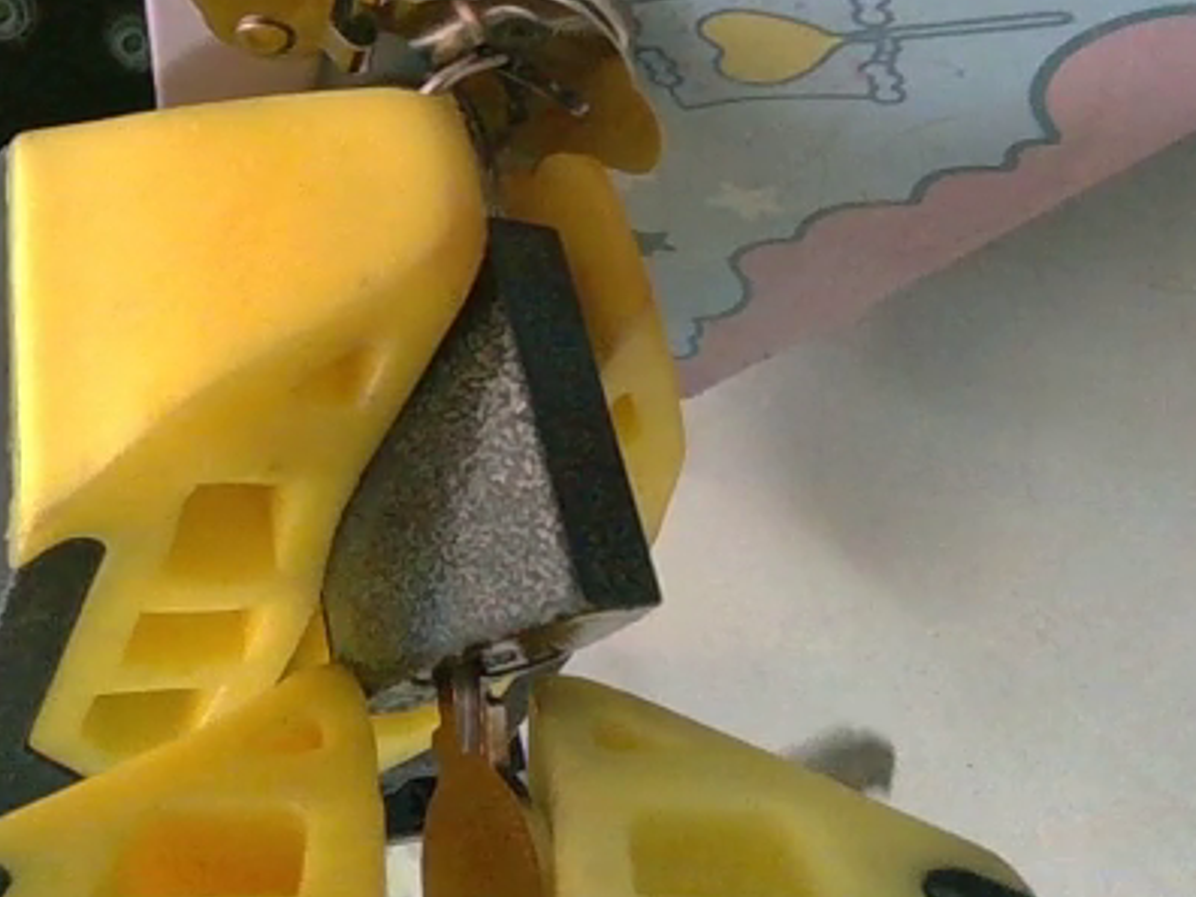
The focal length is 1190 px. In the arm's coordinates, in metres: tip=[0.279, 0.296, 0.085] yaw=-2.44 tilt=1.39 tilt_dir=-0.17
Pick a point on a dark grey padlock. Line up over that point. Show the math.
Dark grey padlock: pixel (472, 493)
Spot straight below the gripper: (466, 739)
Error right in the image ~ 0.023 m
Error up in the image ~ 0.015 m
Image right, in the arm's axes = (cos(yaw), sin(yaw)) = (cos(-2.44), sin(-2.44)) = (-0.764, -0.645)
Image up, in the arm's axes = (-sin(yaw), cos(yaw)) = (0.645, -0.764)
Move = error right * image right + error up * image up = 0.023 * (-0.764, -0.645) + 0.015 * (0.645, -0.764) = (-0.008, -0.026) m
Goal = tip + move = (0.279, 0.296) + (-0.008, -0.026) = (0.271, 0.270) m
Distance to move = sqrt((-0.008)**2 + (-0.026)**2) = 0.027 m
Lined up to begin with (within 0.02 m)? 0.027 >= 0.02, so no
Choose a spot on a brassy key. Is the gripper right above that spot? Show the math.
Brassy key: pixel (481, 859)
Spot straight below the gripper: (466, 739)
Error right in the image ~ 0.016 m
Error up in the image ~ -0.008 m
Image right, in the arm's axes = (cos(yaw), sin(yaw)) = (cos(-2.44), sin(-2.44)) = (-0.764, -0.645)
Image up, in the arm's axes = (-sin(yaw), cos(yaw)) = (0.645, -0.764)
Move = error right * image right + error up * image up = 0.016 * (-0.764, -0.645) + (-0.008) * (0.645, -0.764) = (-0.017, -0.004) m
Goal = tip + move = (0.279, 0.296) + (-0.017, -0.004) = (0.262, 0.292) m
Distance to move = sqrt((-0.017)**2 + (-0.004)**2) = 0.017 m
Lined up (within 0.02 m)? 0.017 < 0.02, so yes
